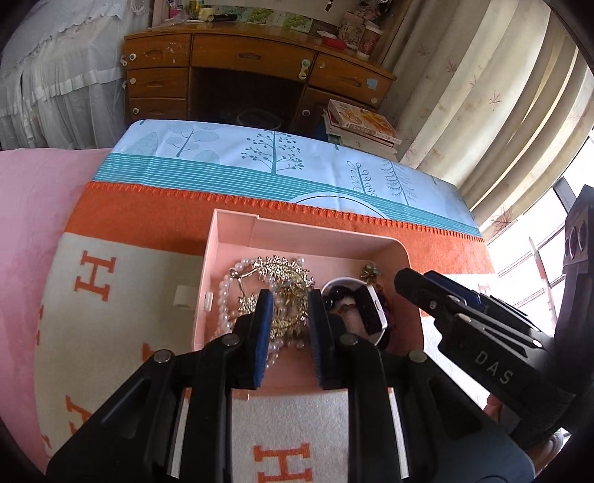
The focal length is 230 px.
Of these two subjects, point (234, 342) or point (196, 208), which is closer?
point (234, 342)

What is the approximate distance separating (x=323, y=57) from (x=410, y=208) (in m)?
0.745

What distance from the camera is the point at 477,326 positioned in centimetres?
6.5

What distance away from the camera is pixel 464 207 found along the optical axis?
1.275 ft

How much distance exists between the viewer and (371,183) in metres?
0.324

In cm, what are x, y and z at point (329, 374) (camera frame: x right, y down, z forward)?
(1.3, 4.9, 6.8)

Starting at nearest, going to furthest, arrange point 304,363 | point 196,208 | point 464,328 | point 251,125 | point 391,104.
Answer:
point 464,328
point 304,363
point 196,208
point 391,104
point 251,125

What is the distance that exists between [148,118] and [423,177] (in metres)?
1.194

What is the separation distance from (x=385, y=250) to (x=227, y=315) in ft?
0.529

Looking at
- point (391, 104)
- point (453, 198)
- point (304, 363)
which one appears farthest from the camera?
point (391, 104)

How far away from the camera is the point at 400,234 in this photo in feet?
0.914

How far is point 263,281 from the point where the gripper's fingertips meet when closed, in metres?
0.064

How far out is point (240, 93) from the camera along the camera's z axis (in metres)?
0.951

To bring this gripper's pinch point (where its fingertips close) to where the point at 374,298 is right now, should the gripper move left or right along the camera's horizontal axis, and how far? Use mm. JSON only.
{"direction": "right", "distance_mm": 69}

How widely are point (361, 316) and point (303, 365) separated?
0.066 m

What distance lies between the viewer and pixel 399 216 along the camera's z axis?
30.2 cm

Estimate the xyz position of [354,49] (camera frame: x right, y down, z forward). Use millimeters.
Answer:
(319, -926, 847)

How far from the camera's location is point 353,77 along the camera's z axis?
0.752 m

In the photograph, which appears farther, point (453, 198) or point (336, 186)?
point (453, 198)

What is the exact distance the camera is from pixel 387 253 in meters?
0.218

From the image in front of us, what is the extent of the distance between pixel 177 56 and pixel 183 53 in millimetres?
35

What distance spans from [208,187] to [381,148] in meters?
0.670

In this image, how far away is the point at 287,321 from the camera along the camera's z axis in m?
0.174

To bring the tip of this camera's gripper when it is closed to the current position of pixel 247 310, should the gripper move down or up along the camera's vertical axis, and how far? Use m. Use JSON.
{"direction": "down", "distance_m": 0.026}

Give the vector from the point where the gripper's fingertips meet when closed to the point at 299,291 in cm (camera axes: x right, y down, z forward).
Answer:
(0.7, 1.5, 6.1)

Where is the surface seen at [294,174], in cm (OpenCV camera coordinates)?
(0.5, -7.6, 29.0)

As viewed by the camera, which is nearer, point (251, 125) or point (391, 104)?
point (391, 104)
